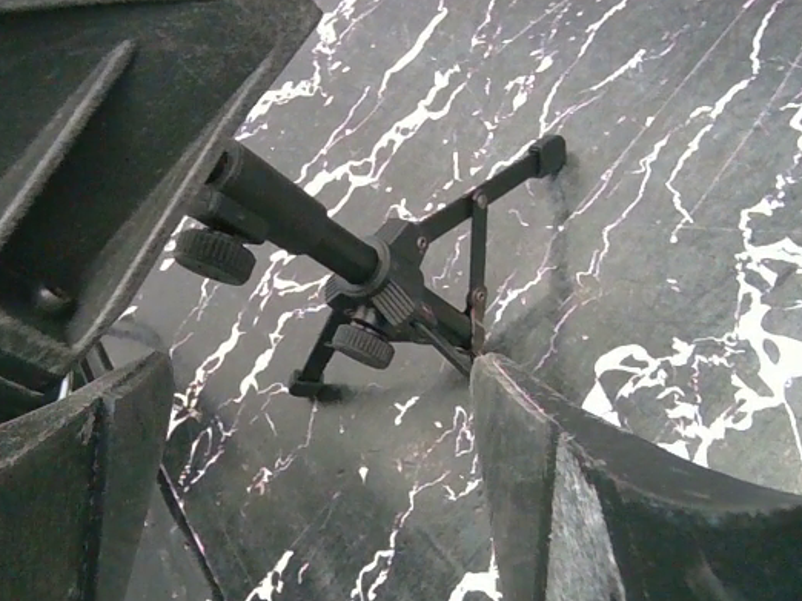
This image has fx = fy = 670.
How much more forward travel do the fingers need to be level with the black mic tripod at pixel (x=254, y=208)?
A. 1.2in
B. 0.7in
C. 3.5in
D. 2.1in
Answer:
D
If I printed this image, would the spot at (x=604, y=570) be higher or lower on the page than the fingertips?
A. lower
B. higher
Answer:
A
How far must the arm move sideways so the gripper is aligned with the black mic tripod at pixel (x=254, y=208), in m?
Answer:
Left 0.019m.
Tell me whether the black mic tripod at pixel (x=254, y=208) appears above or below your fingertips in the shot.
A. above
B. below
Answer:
A
